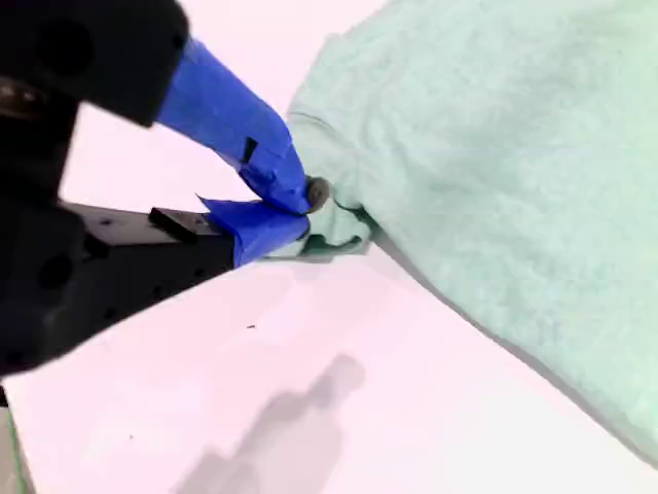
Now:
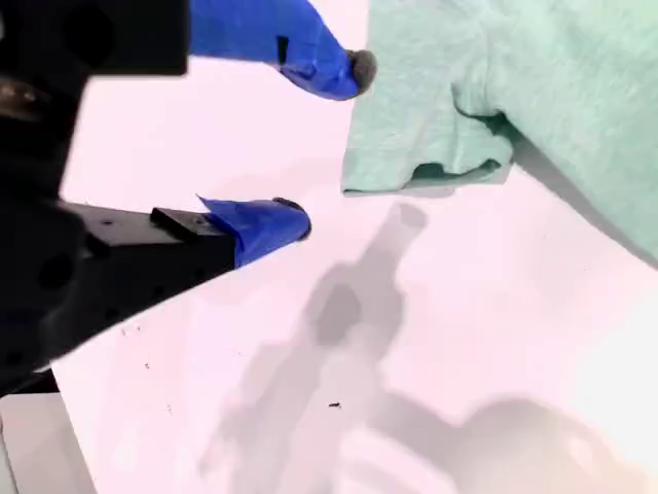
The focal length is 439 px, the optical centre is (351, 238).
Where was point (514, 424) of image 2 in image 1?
[356, 333]
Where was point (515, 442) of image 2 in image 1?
[354, 343]
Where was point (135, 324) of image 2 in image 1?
hidden
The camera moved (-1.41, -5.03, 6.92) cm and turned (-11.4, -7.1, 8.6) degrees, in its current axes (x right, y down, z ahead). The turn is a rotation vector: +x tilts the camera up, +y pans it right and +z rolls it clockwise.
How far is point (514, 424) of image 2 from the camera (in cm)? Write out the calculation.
Same point in image 1: (356, 333)
Lens distortion: too large to triangulate
Estimated depth ≈ 12.0 cm
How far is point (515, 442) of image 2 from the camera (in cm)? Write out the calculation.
Same point in image 1: (354, 343)
Lens distortion: too large to triangulate
Estimated depth ≈ 11.9 cm
